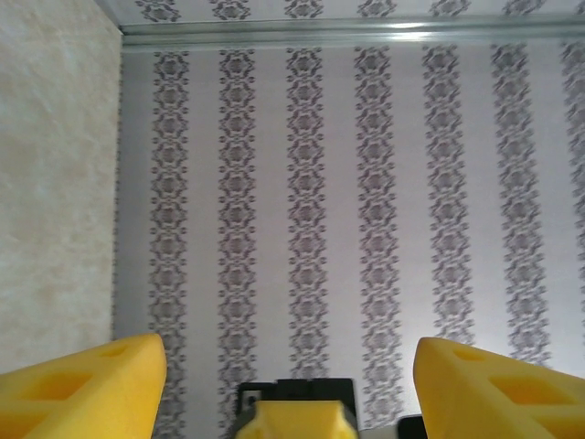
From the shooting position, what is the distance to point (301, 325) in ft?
2.189

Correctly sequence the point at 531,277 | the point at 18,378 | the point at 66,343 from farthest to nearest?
the point at 531,277 → the point at 66,343 → the point at 18,378

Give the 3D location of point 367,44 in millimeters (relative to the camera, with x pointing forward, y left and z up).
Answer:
(711, -162, 354)

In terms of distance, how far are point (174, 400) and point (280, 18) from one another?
0.744m

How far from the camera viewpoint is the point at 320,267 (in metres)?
0.676

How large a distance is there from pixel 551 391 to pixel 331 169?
0.641 m

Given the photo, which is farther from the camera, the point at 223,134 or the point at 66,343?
the point at 223,134

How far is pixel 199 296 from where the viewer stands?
67.5 centimetres

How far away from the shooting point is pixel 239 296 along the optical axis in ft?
2.211

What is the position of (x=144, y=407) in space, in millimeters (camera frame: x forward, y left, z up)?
(83, 33, -43)

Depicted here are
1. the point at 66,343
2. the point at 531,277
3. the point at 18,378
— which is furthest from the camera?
the point at 531,277

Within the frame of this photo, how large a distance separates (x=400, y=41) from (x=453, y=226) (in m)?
0.378

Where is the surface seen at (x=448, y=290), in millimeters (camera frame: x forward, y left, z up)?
(668, -302, -127)

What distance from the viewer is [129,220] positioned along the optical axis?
0.687 metres

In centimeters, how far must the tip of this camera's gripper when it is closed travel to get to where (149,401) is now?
3.6

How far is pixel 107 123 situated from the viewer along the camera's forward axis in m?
0.603

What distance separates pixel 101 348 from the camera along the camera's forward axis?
0.082 metres

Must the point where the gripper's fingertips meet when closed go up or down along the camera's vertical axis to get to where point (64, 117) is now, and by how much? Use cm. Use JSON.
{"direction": "up", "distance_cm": 17.8}

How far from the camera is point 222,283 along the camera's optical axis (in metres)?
0.677

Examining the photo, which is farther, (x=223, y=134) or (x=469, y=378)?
(x=223, y=134)

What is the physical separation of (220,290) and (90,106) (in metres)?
0.377

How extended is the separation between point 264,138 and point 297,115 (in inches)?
3.10

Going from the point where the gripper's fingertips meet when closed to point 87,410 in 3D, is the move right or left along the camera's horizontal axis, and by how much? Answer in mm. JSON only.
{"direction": "left", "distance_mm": 34}

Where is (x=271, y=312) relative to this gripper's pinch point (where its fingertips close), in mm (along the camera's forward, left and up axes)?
(576, 30, -133)

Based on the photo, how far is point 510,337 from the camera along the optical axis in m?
0.658

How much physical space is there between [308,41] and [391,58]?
168 millimetres
